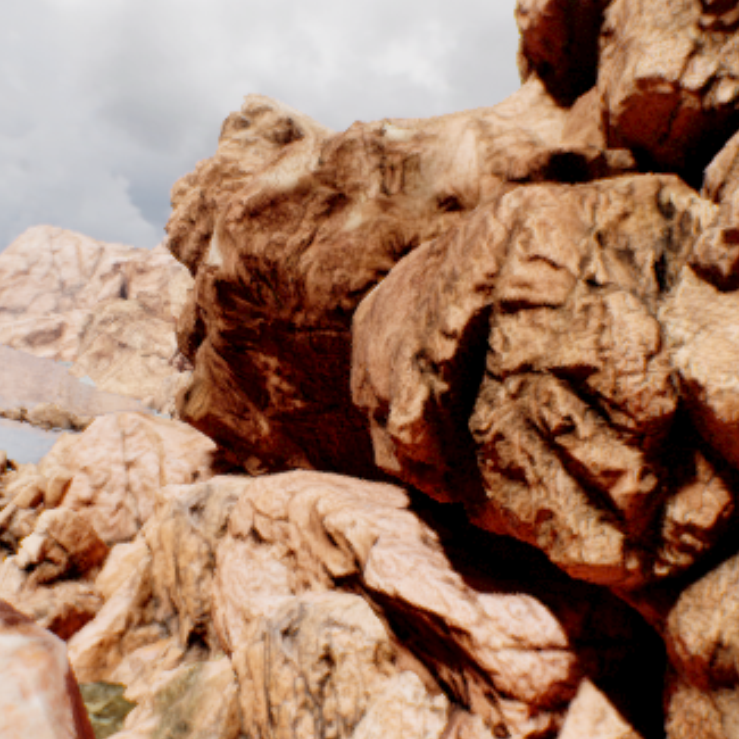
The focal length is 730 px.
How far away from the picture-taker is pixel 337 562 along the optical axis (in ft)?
79.0

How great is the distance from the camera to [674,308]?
47.9 ft

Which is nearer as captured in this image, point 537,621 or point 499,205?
point 499,205

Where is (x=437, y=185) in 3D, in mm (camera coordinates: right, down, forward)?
(2198, -6381, 25648)

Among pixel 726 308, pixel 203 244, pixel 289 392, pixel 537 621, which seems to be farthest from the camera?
pixel 203 244

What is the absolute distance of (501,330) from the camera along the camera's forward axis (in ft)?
55.2

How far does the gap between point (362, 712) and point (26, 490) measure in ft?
86.7

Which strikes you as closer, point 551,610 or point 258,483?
point 551,610

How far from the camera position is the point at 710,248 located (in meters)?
13.8

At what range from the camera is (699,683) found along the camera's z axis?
50.3 ft

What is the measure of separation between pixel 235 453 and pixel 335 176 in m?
15.4

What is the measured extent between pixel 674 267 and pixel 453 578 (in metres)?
9.62

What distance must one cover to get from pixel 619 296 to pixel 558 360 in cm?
169

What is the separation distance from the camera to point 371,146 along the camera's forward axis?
1038 inches

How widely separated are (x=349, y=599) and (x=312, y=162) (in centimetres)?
1580

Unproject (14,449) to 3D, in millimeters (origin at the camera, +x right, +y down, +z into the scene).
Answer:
(-34790, 7785, 67203)

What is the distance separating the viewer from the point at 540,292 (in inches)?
633

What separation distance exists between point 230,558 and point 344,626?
21.8 feet

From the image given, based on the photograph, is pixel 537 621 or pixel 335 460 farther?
pixel 335 460

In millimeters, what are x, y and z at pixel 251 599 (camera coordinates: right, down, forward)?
(-4380, 8273, 25935)

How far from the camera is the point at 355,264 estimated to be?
87.4 feet

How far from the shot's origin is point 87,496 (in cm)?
4011

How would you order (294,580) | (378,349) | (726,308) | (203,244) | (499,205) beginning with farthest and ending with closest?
(203,244) → (294,580) → (378,349) → (499,205) → (726,308)
